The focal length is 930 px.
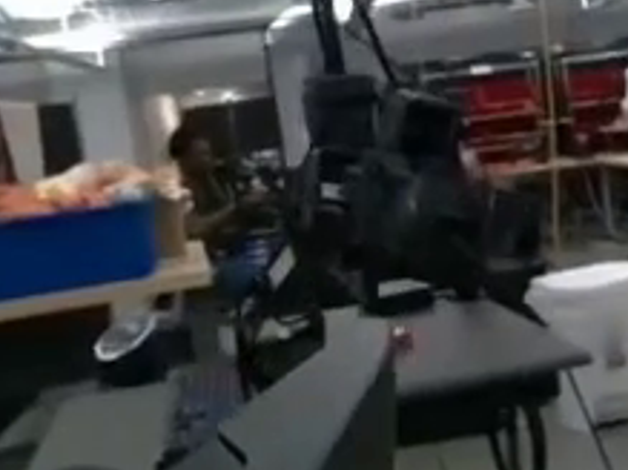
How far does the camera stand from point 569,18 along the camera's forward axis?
15.439 ft

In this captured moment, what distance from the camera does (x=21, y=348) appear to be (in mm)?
2975

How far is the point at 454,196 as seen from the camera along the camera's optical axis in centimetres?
63.4

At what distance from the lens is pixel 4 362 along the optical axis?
2962 mm

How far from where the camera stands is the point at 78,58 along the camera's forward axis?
478.2 cm

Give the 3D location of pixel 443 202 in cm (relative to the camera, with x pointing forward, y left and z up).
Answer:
(63.0, -9.0, 2.3)

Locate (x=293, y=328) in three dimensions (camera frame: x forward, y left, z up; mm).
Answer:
(967, 17, -95)

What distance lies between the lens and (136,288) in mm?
2974

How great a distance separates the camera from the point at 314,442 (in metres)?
0.07

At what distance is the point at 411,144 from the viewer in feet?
2.09

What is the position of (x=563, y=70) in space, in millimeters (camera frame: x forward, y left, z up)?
(4622, -1286, 847)

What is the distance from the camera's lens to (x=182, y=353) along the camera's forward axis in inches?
83.47

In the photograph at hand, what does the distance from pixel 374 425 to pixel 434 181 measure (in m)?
0.55
